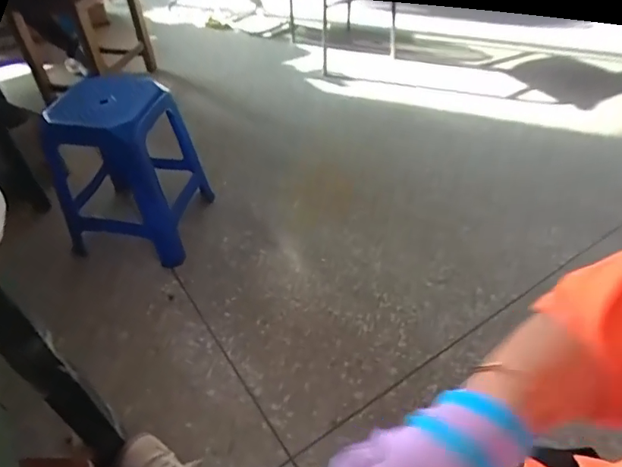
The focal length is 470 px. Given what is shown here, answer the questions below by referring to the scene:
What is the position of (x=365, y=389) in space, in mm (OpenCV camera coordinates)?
(129, 369, 1109)

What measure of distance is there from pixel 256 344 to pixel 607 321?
0.959m

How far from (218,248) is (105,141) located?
1.527 ft

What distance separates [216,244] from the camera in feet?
5.068

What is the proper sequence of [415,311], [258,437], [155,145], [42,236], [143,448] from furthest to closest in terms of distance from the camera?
1. [42,236]
2. [155,145]
3. [415,311]
4. [258,437]
5. [143,448]

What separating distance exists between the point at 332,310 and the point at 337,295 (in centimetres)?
5.5

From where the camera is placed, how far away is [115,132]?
121.2 centimetres

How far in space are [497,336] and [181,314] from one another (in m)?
0.817

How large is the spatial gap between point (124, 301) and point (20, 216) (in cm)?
58.0

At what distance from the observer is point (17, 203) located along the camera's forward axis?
1.689m

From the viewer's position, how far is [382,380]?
112.2cm

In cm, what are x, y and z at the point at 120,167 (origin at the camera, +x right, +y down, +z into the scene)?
(-54.9, -18.9, 135.1)

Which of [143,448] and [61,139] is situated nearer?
[143,448]

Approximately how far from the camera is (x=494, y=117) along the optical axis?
185.2 cm

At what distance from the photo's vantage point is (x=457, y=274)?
1.332 metres

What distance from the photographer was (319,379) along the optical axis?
1106 millimetres

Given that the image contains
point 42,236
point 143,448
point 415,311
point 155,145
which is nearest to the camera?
point 143,448

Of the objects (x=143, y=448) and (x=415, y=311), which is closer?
(x=143, y=448)

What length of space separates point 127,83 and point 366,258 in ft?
2.883

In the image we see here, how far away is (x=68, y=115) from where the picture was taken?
4.168ft

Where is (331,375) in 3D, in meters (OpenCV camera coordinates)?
(0.050, 0.340, 1.118)

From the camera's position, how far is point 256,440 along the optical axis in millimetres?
997

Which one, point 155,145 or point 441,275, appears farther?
point 155,145
